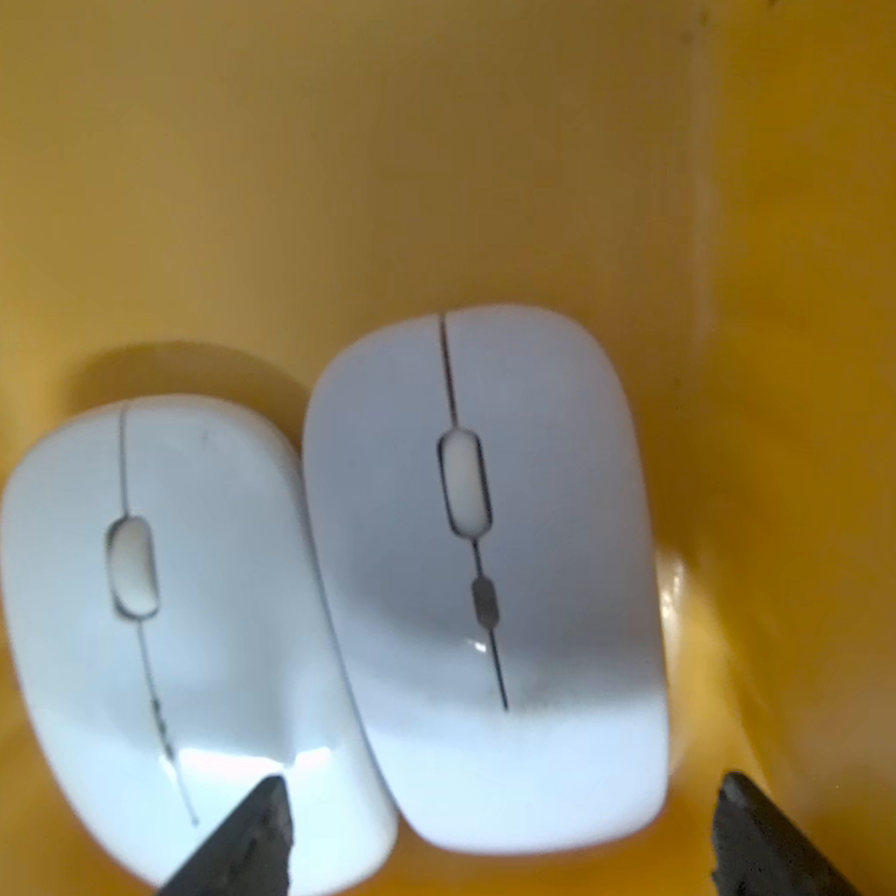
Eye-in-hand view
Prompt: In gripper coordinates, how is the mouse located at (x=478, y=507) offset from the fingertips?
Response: 0.5 centimetres left, 4.3 centimetres up and 1.7 centimetres forward

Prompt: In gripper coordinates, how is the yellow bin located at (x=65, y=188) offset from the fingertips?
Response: 7.9 centimetres left, 8.4 centimetres up and 5.0 centimetres forward

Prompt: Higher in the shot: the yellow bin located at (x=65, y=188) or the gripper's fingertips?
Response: the yellow bin located at (x=65, y=188)

